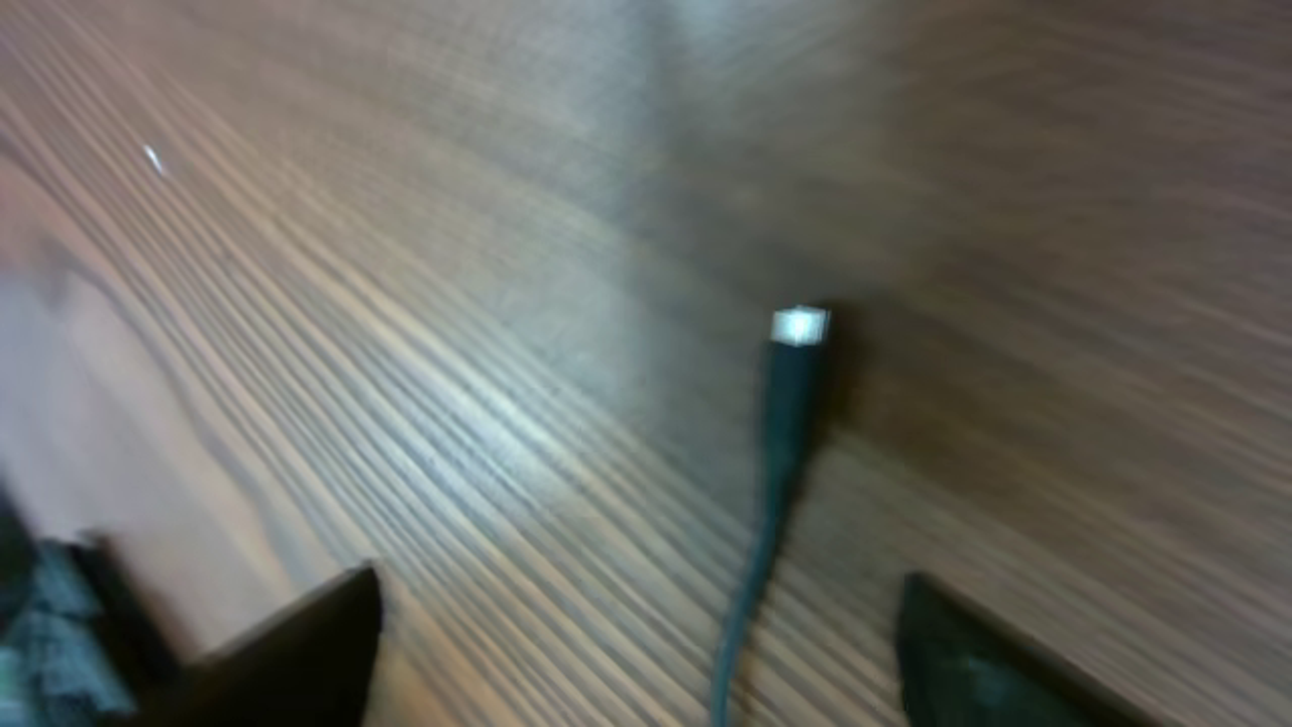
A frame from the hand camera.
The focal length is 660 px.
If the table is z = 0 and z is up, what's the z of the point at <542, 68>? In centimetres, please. Its height is 0.0 cm.
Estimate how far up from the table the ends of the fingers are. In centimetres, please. I'd estimate 5.0 cm.
